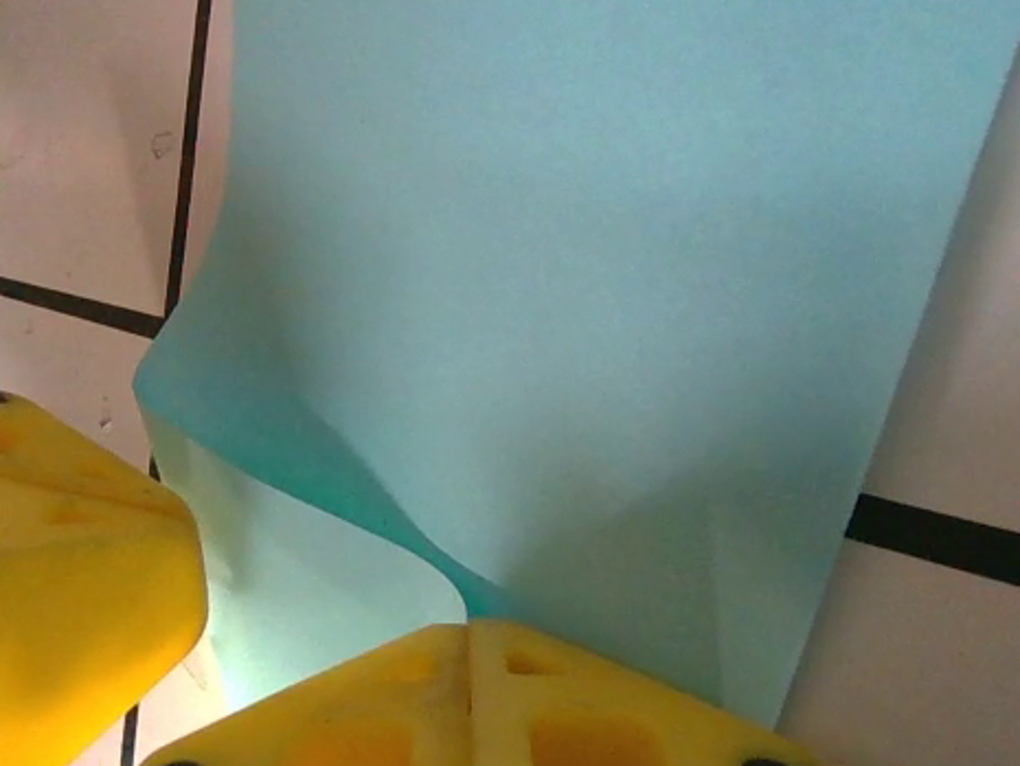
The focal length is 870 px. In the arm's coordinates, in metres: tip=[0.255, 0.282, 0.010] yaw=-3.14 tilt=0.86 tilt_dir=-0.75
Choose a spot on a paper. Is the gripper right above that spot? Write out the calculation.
Paper: pixel (613, 106)
Spot straight below the gripper: (495, 661)
Offset right in the image ≈ 0.018 m
Offset up in the image ≈ 0.058 m
Image right, in the arm's axes = (cos(yaw), sin(yaw)) = (cos(-3.14), sin(-3.14)) = (-1.000, -0.002)
Image up, in the arm's axes = (-sin(yaw), cos(yaw)) = (0.002, -1.000)
Move = offset right × image right + offset up × image up = 0.018 × (-1.000, -0.002) + 0.058 × (0.002, -1.000) = (-0.018, -0.058) m
New position = tip + move = (0.255, 0.282) + (-0.018, -0.058) = (0.237, 0.224) m
Distance to move = √((-0.018)² + (-0.058)²) = 0.061 m
Lined up (within 0.02 m)? 0.061 ≥ 0.02, so no
